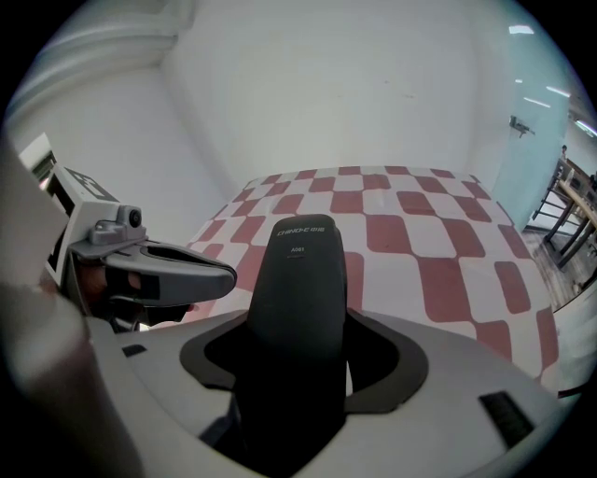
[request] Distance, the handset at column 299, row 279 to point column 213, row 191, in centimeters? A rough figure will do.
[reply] 154
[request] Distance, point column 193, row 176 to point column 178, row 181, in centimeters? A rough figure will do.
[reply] 15
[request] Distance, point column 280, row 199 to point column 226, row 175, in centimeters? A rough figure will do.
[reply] 116
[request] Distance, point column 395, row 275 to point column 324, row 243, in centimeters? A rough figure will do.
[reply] 12
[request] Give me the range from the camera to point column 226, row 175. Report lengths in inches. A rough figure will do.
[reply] 46
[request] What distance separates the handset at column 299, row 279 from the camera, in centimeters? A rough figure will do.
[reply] 9
